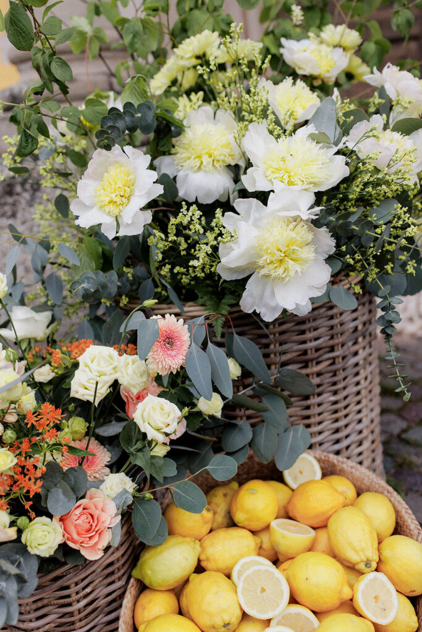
### the whole yellow lemon located at x=353, y=539 how wide
Report lengths in metres. Format: JSON
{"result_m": 0.059}

### the lemon located at x=167, y=562 how wide
Report lengths in metres. Format: JSON
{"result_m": 0.055}

### the pink rose located at x=89, y=524 how wide
Report lengths in metres. Format: JSON
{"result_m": 0.074}

### the white peony located at x=276, y=253 how wide
Report lengths in metres. Format: JSON
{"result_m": 0.146}

### How long is the lemon located at x=167, y=562 in actual size in metres? Format: JSON
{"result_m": 0.090}

### Longest side of the whole yellow lemon located at x=353, y=539 — how long in metres? Format: JSON
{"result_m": 0.089}

